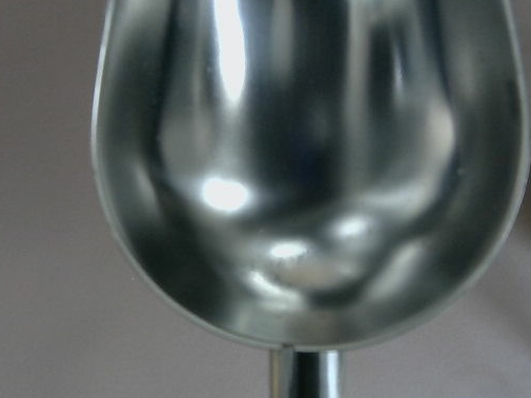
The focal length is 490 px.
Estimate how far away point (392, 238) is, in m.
0.14
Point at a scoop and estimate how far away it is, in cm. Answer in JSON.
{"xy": [311, 130], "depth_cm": 14.9}
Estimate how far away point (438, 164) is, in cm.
13.6
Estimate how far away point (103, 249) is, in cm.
31.0
